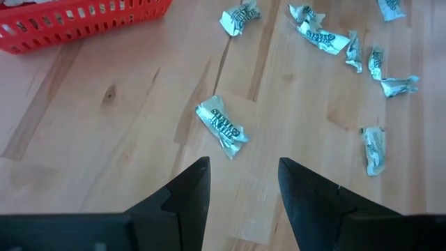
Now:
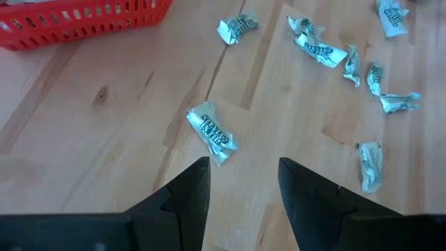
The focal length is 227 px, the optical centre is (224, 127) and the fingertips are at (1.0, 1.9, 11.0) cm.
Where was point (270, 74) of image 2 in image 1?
[274, 64]
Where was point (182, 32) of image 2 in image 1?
[185, 25]
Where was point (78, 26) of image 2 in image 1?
[81, 25]
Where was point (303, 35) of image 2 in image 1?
[305, 23]
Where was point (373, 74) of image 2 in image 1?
[373, 59]
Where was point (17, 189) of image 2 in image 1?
[33, 194]
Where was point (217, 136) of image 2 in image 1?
[228, 130]
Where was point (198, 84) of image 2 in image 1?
[205, 78]
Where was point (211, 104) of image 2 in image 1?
[220, 98]
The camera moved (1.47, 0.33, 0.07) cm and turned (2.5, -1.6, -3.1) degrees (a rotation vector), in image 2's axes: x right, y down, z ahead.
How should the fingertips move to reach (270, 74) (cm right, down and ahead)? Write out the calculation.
Match in image 1: (274, 64)
Lens distortion: small
Without the rotation = (274, 64) rotated by (-2.5, 1.6, 3.1) degrees = (283, 77)
Shift in x = 283 - 270 = 13 px
Pixels from centre = 283 - 224 = 59 px
Depth = (focal length * move right - pixels from centre * move ahead) / shift = (227 * 1.47 - 59 * 0.07) / 13 = (333.69 - 4.13) / 13 = 329.56 / 13 = 25.4 cm
Right of the camera = (x - centre x) * depth / focal length = (270 - 224) * 25.4 / 227 = 5.1 cm
Down from the camera = (y - centre y) * depth / focal length = (74 - 127) * 25.4 / 227 = -5.9 cm
From the fingertips = (right, down, depth) - fingertips = (5.1, -5.9, 25.4) - (1.0, 1.9, 11.0) = (4.1, -7.8, 14.4) cm
If I closed now, would that point be between the fingertips? no
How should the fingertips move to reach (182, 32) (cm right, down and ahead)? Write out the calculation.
Match in image 1: (185, 25)
Lens distortion: small
Without the rotation = (185, 25) rotated by (-2.5, 1.6, 3.1) degrees = (197, 35)
Shift in x = 197 - 182 = 15 px
Pixels from centre = 197 - 224 = -27 px
Depth = (focal length * move right - pixels from centre * move ahead) / shift = (227 * 1.47 - (-27) * 0.07) / 15 = (333.69 - (-1.89)) / 15 = 335.58 / 15 = 22.4 cm
Right of the camera ~ -4.3 cm
Down from the camera ~ -9.5 cm
From the fingertips = (right, down, depth) - fingertips = (-4.3, -9.5, 22.4) - (1.0, 1.9, 11.0) = (-5.3, -11.4, 11.4) cm
If I closed now, would that point be between the fingertips? no
